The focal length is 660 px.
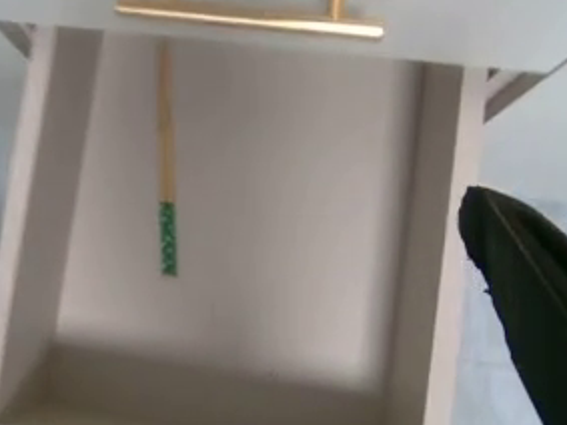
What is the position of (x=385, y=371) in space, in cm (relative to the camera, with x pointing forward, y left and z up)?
(62.7, -9.1, -14.7)

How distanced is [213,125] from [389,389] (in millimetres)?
302

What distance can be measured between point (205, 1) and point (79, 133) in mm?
297

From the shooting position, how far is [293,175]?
0.66 meters

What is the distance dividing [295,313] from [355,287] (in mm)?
62

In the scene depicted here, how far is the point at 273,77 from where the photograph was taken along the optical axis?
65.0 centimetres

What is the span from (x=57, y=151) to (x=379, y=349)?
347 millimetres

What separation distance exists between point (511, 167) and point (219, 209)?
307 mm

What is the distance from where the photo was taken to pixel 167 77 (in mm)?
647

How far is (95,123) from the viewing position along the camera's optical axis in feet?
2.08

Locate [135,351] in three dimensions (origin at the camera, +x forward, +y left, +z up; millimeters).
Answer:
(620, 144, -135)

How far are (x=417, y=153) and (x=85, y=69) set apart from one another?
319 millimetres

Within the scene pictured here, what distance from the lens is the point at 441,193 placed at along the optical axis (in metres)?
0.54

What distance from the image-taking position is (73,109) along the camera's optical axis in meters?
0.58

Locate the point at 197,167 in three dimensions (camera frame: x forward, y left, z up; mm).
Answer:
(653, 88, 45)

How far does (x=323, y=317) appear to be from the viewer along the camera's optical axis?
0.63 m

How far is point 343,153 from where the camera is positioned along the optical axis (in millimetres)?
657

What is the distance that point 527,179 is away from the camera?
2.543 ft
